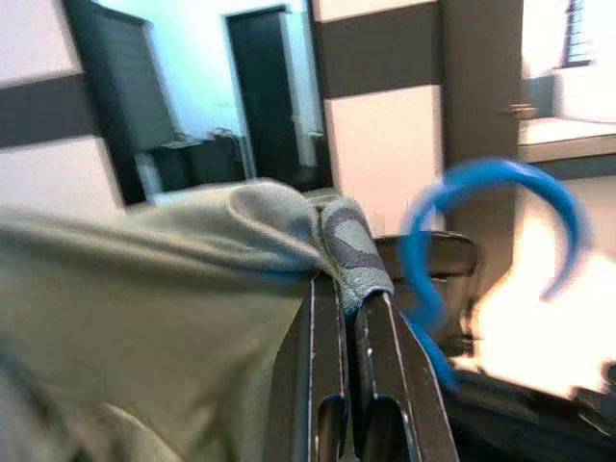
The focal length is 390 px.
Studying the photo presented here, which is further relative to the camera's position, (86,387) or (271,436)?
(86,387)

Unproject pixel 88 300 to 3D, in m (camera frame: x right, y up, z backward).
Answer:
(-0.078, -0.025, -0.135)

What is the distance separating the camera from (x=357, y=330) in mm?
81

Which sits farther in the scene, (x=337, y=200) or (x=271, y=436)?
(x=337, y=200)

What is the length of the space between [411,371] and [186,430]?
8.2 cm

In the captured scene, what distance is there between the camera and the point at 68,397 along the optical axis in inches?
5.25

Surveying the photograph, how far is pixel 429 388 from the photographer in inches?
2.71

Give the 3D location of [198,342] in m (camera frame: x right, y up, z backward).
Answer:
(-0.034, -0.034, -0.118)

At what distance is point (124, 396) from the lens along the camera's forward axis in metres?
0.128

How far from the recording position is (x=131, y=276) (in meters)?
0.122

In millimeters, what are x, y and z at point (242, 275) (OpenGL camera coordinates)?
(-20, -13, -112)

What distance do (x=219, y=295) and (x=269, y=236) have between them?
2.4 cm

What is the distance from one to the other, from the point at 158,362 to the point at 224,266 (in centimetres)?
4.1

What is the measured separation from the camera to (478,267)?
0.880m

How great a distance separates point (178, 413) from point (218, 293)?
4.1cm

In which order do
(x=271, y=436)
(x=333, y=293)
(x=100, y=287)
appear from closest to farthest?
(x=271, y=436) → (x=333, y=293) → (x=100, y=287)

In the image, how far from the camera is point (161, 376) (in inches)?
4.87

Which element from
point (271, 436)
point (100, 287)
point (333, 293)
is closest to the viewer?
point (271, 436)

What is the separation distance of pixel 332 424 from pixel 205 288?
0.206 feet

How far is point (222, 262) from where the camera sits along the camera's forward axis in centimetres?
11.2

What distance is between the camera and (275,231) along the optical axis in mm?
109

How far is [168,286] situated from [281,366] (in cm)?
5.8
